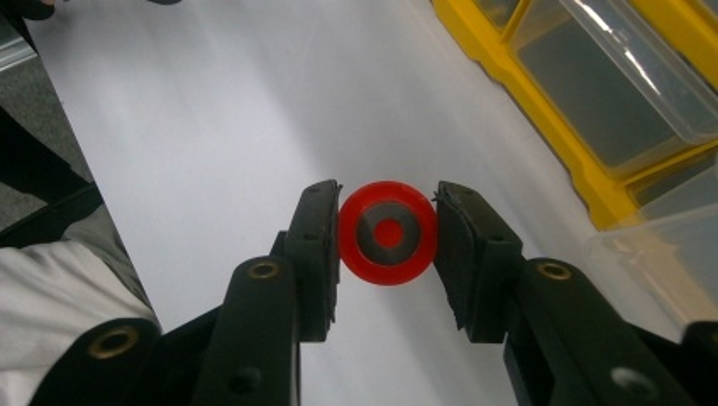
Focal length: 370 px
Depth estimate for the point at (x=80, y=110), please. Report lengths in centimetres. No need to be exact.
That's 27 centimetres.
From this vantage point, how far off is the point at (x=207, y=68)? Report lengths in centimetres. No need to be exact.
Its depth is about 28 centimetres.
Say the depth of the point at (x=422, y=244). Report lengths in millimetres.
The depth is 102 millimetres.
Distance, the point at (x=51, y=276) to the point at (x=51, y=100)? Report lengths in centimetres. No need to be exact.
~95 centimetres
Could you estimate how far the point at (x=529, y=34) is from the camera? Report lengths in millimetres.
About 228 millimetres.
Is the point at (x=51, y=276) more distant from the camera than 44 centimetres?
No
